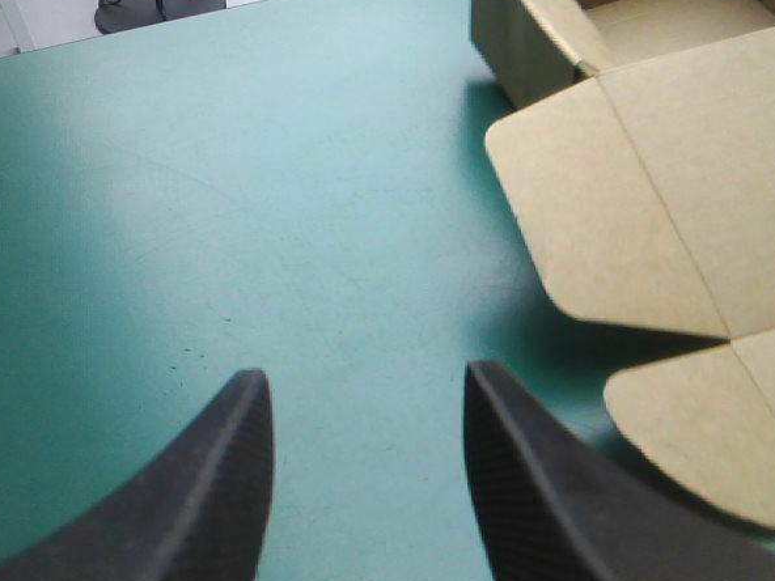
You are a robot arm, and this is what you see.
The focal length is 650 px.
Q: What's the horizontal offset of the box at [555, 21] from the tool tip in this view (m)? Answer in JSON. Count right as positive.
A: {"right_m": 0.134}
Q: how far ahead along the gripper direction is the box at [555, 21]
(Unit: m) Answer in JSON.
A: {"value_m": 0.362}
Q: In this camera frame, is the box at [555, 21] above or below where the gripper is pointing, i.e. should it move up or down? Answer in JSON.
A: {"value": "up"}
